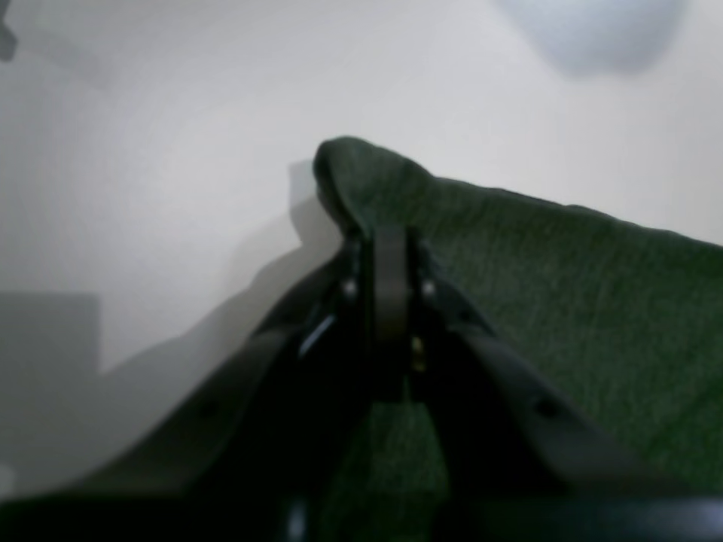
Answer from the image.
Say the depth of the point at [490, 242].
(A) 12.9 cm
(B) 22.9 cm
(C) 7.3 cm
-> A
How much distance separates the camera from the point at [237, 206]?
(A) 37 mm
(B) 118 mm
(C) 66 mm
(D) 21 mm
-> B
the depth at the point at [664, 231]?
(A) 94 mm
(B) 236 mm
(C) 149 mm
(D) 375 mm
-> C
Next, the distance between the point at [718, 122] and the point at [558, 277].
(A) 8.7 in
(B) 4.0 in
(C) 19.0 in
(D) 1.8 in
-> B
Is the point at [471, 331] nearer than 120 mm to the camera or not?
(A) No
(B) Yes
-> B
